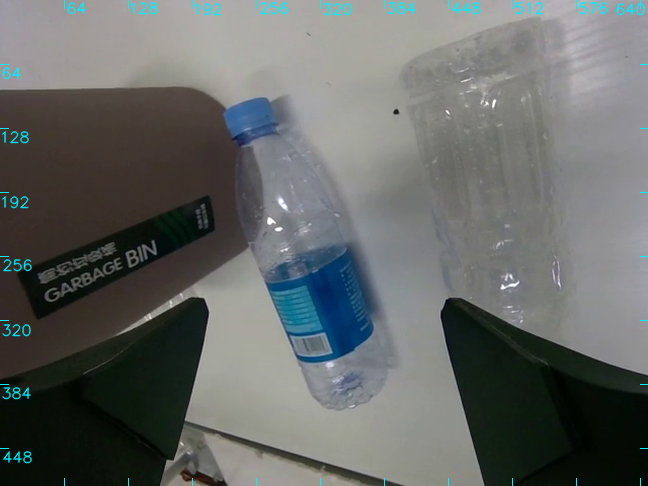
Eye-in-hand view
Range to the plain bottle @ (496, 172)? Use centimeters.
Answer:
~21.8cm
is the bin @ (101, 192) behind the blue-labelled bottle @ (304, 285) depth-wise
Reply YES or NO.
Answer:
NO
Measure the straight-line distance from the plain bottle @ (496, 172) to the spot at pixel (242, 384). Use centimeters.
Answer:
~38.1cm
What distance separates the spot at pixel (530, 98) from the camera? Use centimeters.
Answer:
~19.5cm
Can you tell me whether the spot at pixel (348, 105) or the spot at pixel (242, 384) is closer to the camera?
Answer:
The spot at pixel (348, 105)
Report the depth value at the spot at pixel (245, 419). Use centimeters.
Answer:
~50.5cm
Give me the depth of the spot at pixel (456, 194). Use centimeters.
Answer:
~23.6cm
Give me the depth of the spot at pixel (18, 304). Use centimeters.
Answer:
~18.9cm
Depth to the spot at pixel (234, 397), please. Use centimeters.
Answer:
~49.8cm
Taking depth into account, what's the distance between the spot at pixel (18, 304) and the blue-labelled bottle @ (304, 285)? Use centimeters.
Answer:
~15.1cm
